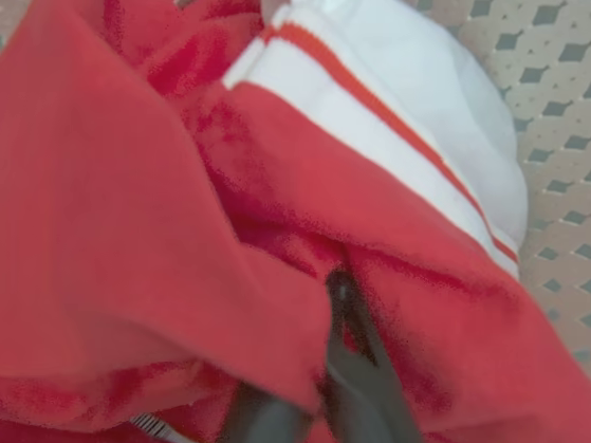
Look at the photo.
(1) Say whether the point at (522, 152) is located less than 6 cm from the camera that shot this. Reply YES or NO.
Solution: NO
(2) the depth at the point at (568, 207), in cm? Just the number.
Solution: 14.5
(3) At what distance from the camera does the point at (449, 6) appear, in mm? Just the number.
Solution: 137
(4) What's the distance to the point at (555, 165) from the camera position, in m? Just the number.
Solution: 0.142
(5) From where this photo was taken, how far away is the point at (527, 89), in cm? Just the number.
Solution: 13.6
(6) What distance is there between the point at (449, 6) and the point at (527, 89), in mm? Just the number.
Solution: 30
